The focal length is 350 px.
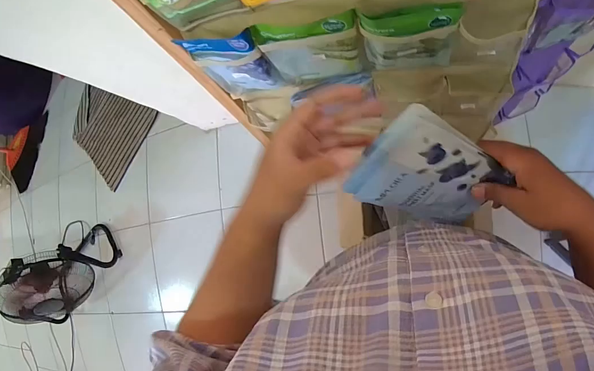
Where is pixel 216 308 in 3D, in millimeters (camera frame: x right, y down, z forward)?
(-83, 115, 323)

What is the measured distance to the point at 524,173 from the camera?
275 millimetres

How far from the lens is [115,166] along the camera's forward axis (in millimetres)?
1220

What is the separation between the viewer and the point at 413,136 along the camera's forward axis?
0.892ft

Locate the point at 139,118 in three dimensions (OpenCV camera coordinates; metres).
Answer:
(-0.591, -0.267, 1.195)

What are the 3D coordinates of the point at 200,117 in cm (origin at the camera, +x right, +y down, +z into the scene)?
(-29.5, -21.0, 102.0)

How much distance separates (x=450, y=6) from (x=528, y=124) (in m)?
0.751

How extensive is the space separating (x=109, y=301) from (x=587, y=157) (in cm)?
173.6

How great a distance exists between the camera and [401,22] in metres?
0.290

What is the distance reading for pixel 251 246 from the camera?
31.3 centimetres

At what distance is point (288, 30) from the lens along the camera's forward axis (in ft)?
1.100

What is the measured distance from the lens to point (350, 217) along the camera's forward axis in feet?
2.432

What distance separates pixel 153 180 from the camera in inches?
44.91

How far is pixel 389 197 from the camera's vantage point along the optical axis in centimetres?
32.6
